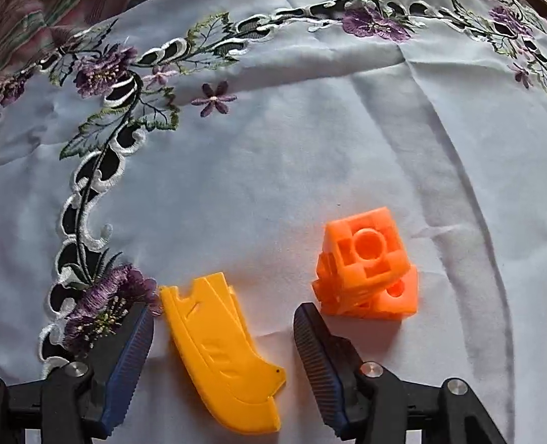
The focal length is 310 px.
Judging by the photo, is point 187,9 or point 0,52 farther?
point 0,52

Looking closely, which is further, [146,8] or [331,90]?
[146,8]

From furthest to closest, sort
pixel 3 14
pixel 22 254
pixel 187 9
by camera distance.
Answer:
pixel 3 14 > pixel 187 9 > pixel 22 254

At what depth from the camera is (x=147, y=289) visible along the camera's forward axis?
0.137 meters

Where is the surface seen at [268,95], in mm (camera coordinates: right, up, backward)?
(-1, 79, -184)

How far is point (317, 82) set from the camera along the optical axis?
0.607ft

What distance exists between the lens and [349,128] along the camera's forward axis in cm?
16.8

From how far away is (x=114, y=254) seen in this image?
14.6 cm

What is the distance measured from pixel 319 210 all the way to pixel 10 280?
0.627 feet

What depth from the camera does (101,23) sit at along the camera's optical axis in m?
0.250

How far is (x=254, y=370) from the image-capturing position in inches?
4.17

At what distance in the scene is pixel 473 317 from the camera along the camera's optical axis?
0.393ft

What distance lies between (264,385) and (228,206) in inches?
3.43

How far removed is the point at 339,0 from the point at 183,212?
0.768ft

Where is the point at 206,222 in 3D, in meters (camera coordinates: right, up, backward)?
(-0.033, 0.000, -0.151)

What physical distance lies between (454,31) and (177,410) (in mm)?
342

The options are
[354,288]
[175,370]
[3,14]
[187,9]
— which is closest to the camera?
[354,288]

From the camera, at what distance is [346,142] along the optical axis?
0.165 metres

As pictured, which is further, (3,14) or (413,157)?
(3,14)

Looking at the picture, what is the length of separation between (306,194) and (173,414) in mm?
121

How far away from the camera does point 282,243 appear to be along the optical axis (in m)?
0.144

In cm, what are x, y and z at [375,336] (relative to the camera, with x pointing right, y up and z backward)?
(4.5, -4.8, -12.3)

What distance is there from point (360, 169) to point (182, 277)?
105 millimetres
